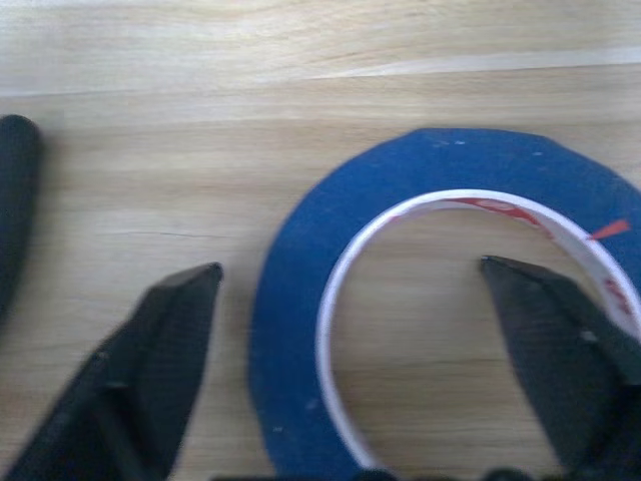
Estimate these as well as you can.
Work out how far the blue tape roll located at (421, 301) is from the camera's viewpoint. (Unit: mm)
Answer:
Around 106 mm.
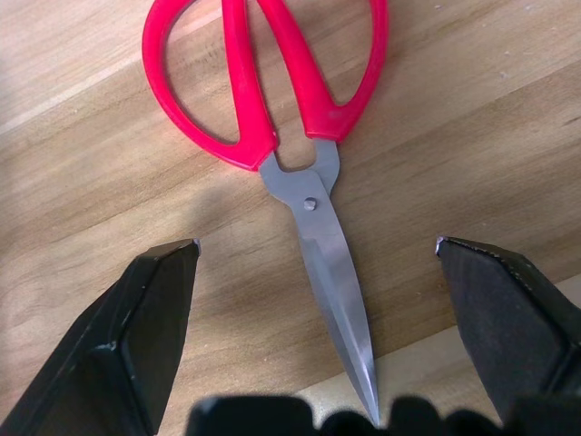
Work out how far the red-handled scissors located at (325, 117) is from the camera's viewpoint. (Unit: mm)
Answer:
Around 117 mm.
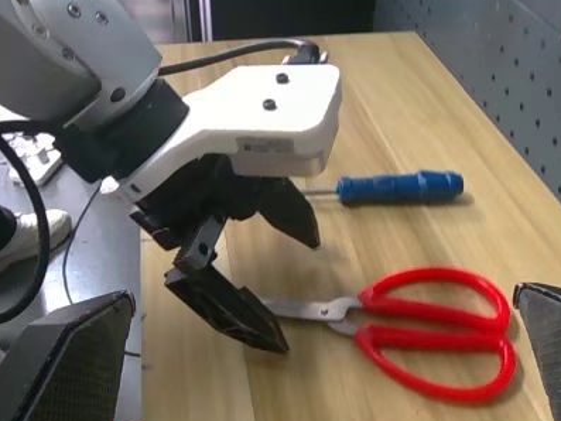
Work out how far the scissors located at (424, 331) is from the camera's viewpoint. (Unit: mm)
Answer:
Around 294 mm.
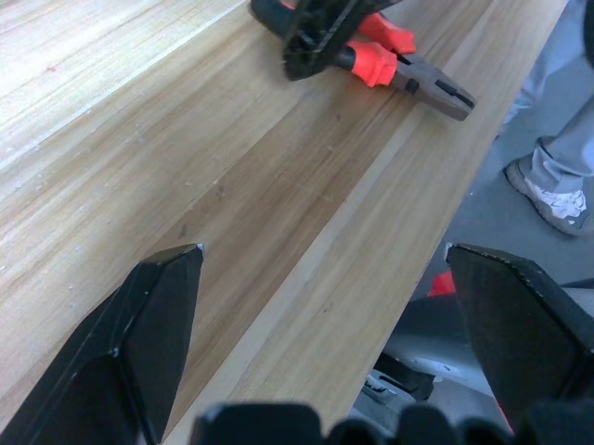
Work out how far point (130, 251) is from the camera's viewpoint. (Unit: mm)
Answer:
Around 160 mm.
